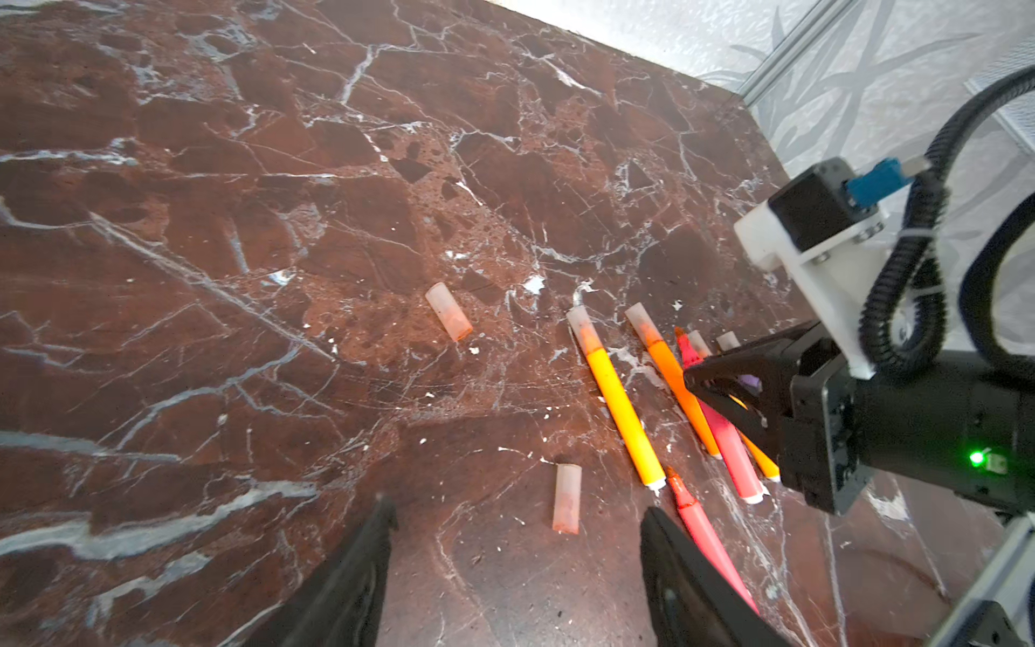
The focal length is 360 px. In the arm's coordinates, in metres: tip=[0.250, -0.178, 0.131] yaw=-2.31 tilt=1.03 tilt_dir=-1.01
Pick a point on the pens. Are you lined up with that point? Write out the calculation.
Pens: pixel (618, 408)
Going straight down, the gripper lands at: (417, 535)
Error right in the picture ≈ 0.134 m
Error up in the picture ≈ 0.075 m
Picture right, in the arm's axes = (cos(yaw), sin(yaw)) = (cos(-2.31), sin(-2.31)) = (-0.674, -0.739)
Picture up, in the arm's axes = (-sin(yaw), cos(yaw)) = (0.739, -0.674)
Move = error right · picture right + error up · picture up = 0.134 · (-0.674, -0.739) + 0.075 · (0.739, -0.674) = (-0.035, -0.150) m
Target = tip + move = (0.250, -0.178) + (-0.035, -0.150) = (0.215, -0.328) m
Length of the move = √((-0.035)² + (-0.150)²) = 0.154 m
Lined up (within 0.02 m)? 0.154 ≥ 0.02, so no
